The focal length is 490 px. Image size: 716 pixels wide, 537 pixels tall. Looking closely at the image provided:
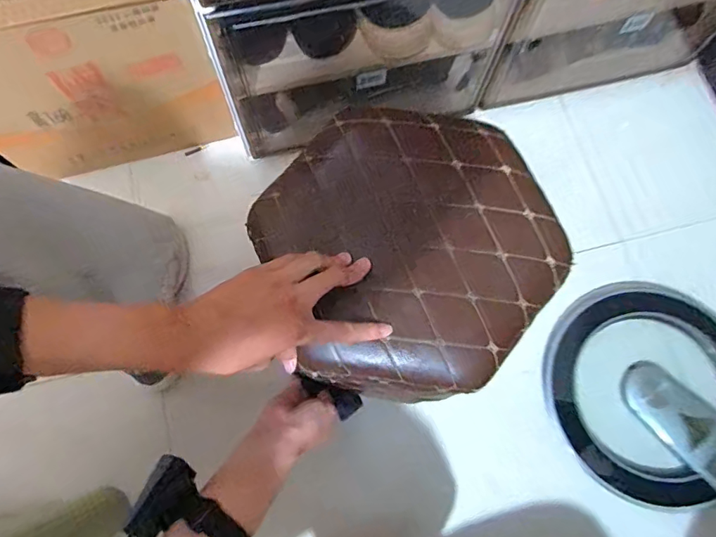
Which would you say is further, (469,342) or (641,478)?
(641,478)

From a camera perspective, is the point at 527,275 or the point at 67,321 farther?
the point at 527,275

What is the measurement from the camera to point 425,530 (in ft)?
2.416

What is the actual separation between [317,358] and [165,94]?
543 millimetres

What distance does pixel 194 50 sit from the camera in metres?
0.686

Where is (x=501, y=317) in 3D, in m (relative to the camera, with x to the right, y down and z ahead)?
(0.129, 0.044, 0.451)

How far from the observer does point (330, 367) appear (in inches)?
17.56

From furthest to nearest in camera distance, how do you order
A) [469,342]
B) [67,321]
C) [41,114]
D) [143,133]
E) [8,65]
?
[143,133]
[41,114]
[8,65]
[469,342]
[67,321]

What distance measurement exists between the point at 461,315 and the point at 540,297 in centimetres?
8.4

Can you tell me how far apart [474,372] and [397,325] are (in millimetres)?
82

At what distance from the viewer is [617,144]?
95.7 cm

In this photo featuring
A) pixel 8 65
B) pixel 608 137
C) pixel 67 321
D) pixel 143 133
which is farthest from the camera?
pixel 608 137

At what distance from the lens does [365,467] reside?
780 mm

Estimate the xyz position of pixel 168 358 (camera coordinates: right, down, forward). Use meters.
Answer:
(-0.132, 0.063, 0.337)

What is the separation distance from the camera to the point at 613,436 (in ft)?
2.559

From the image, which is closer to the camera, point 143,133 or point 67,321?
point 67,321

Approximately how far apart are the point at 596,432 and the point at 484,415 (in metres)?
0.170

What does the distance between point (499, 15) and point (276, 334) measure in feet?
1.990

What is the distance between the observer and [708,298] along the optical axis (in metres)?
0.871

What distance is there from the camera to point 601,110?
0.963m

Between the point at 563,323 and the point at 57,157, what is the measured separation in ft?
2.980

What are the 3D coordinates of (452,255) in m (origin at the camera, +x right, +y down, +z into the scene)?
(0.088, -0.012, 0.464)

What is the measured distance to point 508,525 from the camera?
762mm
